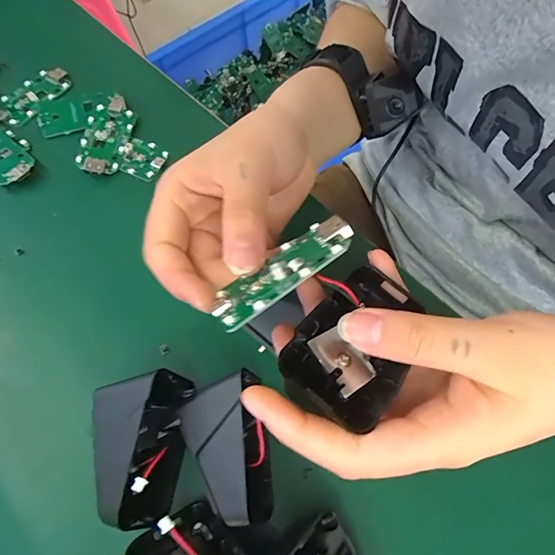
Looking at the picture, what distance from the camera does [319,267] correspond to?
169 mm

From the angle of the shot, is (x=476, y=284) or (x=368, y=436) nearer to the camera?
(x=368, y=436)

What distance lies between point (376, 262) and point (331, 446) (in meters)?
0.085

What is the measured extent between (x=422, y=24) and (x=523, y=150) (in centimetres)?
9.2

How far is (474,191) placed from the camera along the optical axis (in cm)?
32.1

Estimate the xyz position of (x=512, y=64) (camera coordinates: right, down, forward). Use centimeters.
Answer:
(11.4, -10.3, 19.9)

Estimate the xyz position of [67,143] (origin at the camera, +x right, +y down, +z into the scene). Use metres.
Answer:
(-0.158, -0.102, 0.335)

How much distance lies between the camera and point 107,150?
32.8 centimetres

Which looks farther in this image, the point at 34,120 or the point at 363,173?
the point at 363,173

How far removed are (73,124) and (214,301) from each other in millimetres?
241

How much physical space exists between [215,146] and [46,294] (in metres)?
0.152

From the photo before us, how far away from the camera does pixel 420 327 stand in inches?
6.28

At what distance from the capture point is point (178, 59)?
0.768 metres

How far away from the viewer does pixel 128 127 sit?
337mm

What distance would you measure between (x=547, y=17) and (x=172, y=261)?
0.195 metres

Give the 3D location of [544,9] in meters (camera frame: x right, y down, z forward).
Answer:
(0.115, -0.116, 0.176)

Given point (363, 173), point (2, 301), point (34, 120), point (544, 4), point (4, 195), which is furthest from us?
point (363, 173)

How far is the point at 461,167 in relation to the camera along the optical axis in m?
0.319

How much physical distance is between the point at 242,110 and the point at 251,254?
0.673 meters

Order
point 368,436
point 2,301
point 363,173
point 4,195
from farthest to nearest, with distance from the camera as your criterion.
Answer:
point 363,173, point 4,195, point 2,301, point 368,436

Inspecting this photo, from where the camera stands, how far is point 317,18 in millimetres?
863

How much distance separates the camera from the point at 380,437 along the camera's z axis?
0.152m
